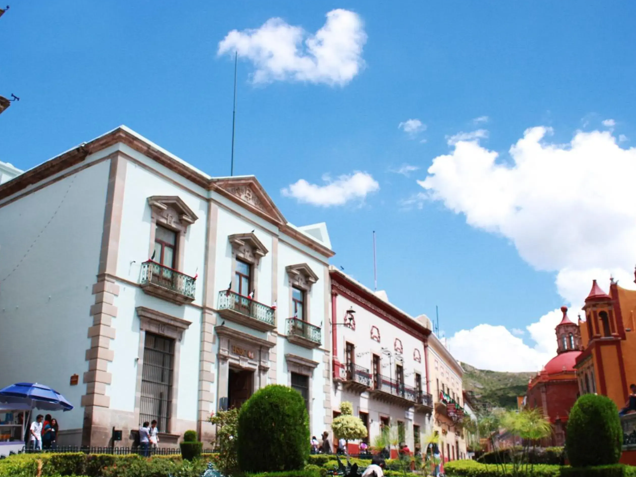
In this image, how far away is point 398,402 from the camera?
3522 centimetres

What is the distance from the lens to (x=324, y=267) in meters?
30.4

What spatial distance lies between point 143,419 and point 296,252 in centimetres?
1119

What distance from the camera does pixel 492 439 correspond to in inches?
595

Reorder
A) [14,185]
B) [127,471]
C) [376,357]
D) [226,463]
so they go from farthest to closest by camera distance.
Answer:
[376,357] → [14,185] → [127,471] → [226,463]

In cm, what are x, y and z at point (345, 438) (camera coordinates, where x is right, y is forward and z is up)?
(110, 2612, -804)

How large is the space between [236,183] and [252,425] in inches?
640

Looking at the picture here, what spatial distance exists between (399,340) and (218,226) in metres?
17.4

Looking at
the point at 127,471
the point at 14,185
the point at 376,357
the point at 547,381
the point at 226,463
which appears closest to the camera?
the point at 226,463

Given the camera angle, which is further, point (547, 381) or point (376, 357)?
point (547, 381)

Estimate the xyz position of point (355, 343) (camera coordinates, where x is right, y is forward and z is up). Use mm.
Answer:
(1866, 31977, -5177)

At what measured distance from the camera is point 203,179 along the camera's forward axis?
2361 centimetres

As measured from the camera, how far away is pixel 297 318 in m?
26.9

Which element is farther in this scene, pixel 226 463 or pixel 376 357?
pixel 376 357

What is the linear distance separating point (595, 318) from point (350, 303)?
2425 centimetres

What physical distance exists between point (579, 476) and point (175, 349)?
12.7 metres

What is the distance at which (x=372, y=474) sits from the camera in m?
12.2

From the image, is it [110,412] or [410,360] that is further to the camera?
[410,360]

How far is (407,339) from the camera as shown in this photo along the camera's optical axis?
1548 inches

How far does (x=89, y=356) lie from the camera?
1842 cm

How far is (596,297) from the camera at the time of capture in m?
47.7

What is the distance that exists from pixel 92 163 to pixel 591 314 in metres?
39.1

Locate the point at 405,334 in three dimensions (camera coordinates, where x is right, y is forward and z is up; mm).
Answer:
(5267, 39076, -5785)
